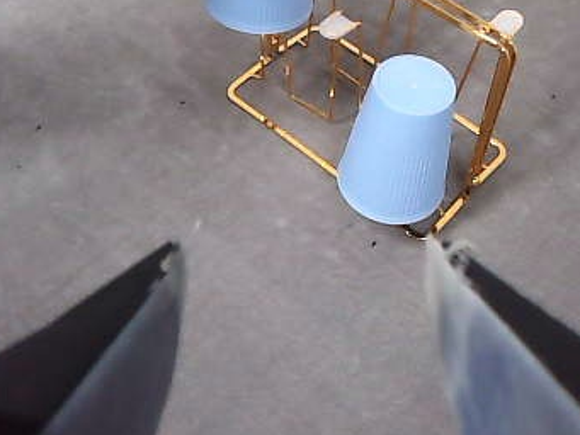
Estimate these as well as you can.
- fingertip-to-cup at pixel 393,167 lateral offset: right 5.0 centimetres
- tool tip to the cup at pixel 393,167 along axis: 35.6 centimetres
